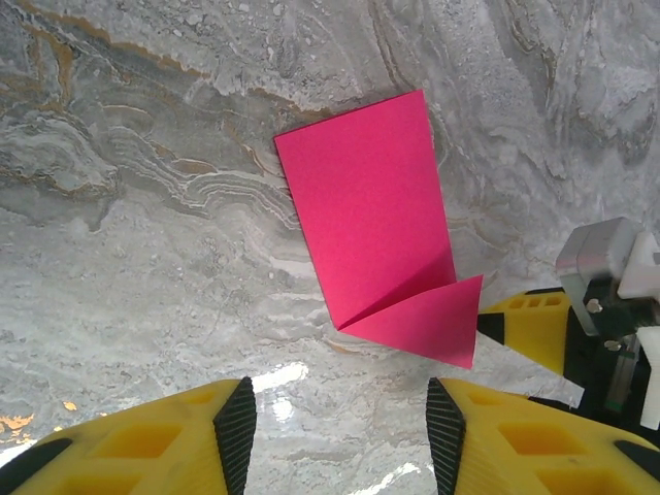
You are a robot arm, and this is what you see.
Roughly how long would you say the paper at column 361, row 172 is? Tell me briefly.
I'd guess 14.6cm.
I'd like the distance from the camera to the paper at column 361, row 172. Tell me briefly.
Depth: 20.8cm.
